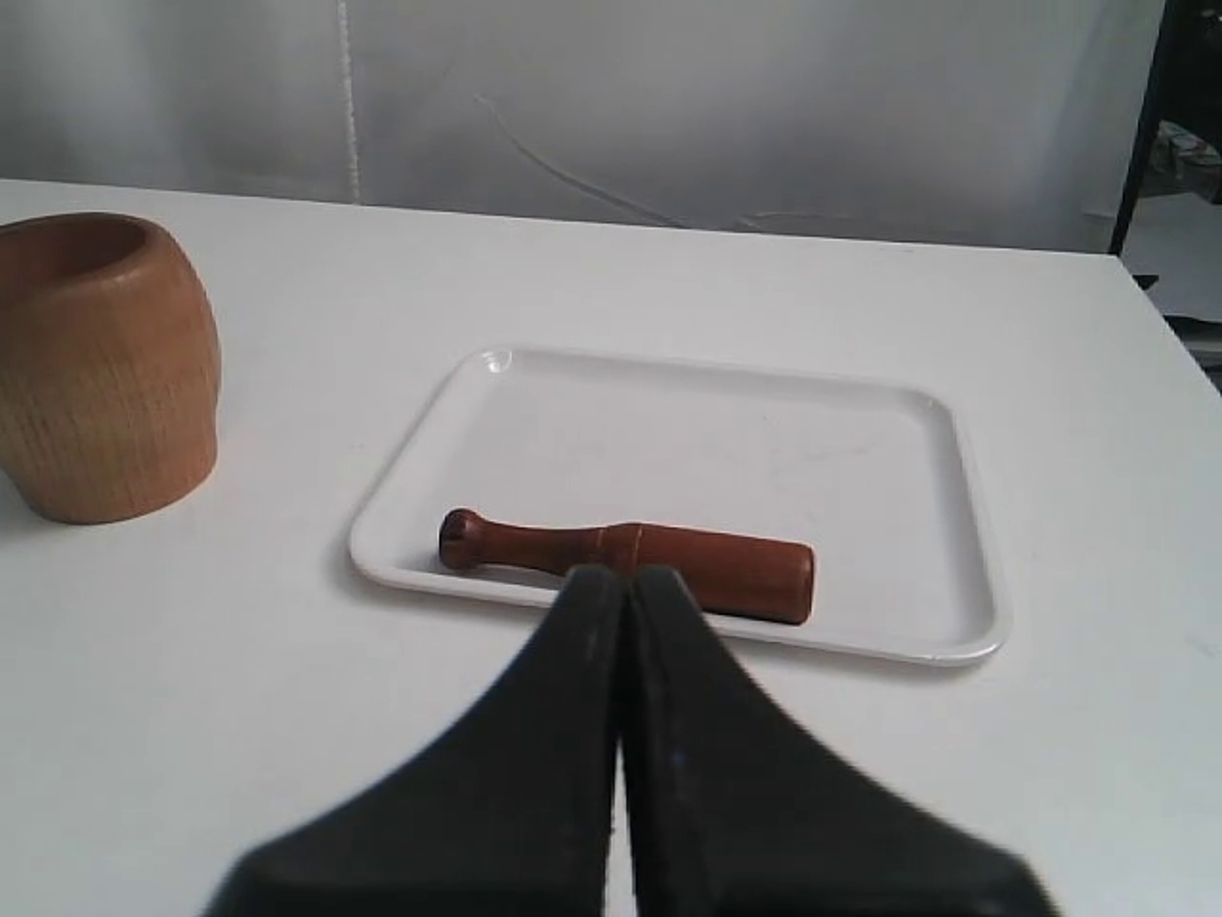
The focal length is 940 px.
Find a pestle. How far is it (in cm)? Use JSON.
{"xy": [669, 551], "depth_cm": 36.2}
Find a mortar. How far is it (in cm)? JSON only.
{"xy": [105, 363], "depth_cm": 36.7}
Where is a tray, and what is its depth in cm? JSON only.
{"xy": [764, 430], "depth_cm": 48.9}
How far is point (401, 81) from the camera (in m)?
0.79
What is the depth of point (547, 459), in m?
0.46
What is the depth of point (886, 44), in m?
0.73
